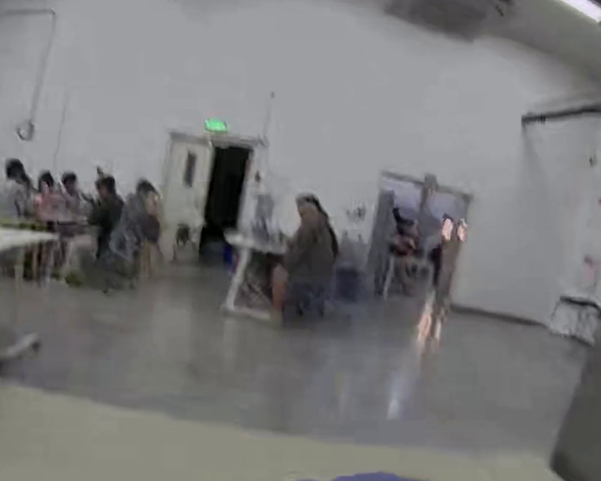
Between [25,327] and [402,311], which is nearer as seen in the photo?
[25,327]

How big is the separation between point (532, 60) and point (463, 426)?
7150 millimetres

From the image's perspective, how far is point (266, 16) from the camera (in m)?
6.564

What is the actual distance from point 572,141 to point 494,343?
15.197 ft

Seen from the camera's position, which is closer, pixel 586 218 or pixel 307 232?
pixel 307 232

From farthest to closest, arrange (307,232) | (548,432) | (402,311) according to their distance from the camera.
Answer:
(402,311), (307,232), (548,432)

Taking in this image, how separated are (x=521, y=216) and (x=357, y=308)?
149.20 inches

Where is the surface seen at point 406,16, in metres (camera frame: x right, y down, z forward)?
(0.984, -2.262, 3.822)

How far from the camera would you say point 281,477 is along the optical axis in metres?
0.927

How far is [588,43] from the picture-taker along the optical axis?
590.4cm

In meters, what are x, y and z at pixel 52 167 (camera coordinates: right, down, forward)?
(-4.150, -1.386, 6.454)

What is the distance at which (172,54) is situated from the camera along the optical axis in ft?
21.330

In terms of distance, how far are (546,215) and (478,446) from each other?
20.360 feet

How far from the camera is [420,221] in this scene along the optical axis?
23.035 ft

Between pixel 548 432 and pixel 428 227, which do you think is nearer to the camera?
pixel 548 432

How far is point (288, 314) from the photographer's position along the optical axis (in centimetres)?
459.5

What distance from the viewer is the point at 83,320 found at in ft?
10.607

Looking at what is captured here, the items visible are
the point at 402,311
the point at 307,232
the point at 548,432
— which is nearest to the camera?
the point at 548,432

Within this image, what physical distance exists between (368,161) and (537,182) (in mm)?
3229

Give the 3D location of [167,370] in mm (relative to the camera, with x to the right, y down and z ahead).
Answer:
(-886, 827, 2619)

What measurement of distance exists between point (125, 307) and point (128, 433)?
10.210 feet

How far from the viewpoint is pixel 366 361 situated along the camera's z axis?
3.608m

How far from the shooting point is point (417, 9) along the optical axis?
363.6cm
